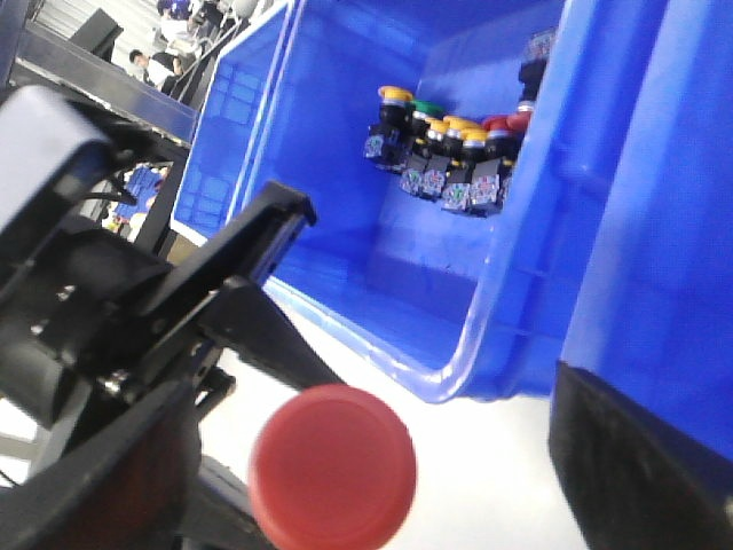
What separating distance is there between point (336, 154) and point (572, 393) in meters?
0.540

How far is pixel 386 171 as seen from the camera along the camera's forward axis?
2.095 ft

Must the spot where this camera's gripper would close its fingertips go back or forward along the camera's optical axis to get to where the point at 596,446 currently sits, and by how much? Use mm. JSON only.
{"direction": "back", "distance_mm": 19}

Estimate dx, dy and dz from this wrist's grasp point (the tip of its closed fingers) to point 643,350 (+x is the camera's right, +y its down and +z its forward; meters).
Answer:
(0.082, -0.006, 0.054)

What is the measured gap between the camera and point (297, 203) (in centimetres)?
20.6

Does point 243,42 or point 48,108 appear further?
point 243,42

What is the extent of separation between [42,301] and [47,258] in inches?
0.59

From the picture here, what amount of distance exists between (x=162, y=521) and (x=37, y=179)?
0.317 ft

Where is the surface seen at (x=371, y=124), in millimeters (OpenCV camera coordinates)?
(0, -156, 630)

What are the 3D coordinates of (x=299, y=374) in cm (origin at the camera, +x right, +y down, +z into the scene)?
(-2.3, 3.5, 17.7)

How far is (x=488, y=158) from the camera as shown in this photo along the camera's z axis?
459 mm

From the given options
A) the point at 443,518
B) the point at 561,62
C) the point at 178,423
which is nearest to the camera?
the point at 178,423

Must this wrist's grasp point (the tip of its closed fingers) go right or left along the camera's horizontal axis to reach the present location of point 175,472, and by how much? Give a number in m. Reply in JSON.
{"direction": "left", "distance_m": 0.037}

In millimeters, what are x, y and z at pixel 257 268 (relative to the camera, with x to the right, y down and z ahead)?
(-41, 2, 203)

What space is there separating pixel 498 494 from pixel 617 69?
0.288 metres

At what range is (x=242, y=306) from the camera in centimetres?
18.1

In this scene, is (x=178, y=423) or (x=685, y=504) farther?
(x=178, y=423)

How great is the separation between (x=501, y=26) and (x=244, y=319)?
44.4 centimetres

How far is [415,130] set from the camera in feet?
1.898

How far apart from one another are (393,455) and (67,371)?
12.4cm

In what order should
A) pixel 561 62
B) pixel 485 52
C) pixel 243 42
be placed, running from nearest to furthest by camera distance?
pixel 561 62 → pixel 485 52 → pixel 243 42

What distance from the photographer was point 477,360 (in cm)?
21.3

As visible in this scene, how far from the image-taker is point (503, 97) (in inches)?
19.47

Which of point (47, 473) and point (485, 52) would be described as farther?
point (485, 52)

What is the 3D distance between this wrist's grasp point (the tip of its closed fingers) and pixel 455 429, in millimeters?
343

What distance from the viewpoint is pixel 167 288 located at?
190mm

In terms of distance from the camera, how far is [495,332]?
21.4 cm
